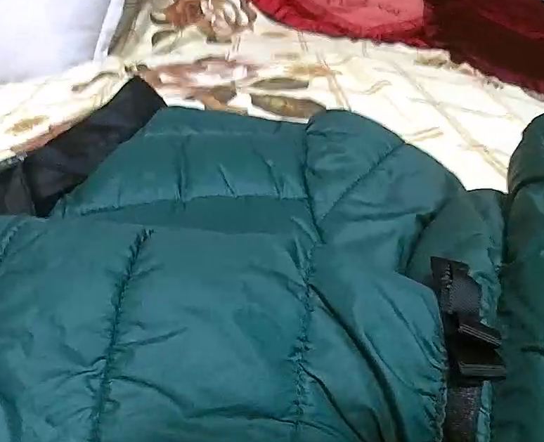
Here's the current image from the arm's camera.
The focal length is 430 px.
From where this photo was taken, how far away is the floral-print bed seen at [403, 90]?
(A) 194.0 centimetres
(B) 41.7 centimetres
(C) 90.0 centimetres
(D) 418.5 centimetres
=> (B)
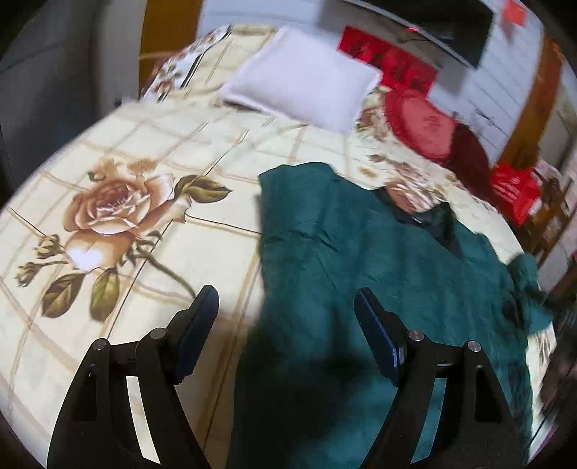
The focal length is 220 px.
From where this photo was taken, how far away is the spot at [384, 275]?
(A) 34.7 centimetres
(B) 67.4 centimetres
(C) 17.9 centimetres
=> (C)
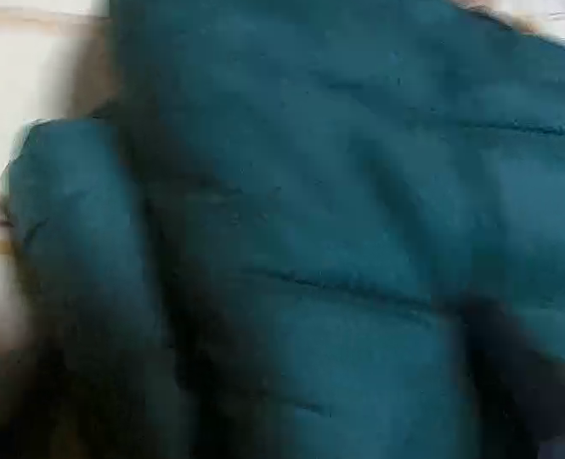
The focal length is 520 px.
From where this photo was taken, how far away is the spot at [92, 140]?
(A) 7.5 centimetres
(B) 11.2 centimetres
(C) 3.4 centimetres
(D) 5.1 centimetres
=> (B)
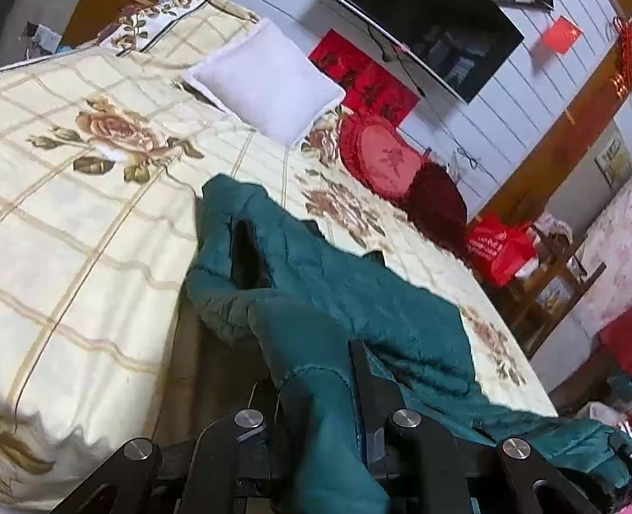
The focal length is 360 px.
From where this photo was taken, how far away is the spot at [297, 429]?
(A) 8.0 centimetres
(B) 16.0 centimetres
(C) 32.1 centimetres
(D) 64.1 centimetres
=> (A)
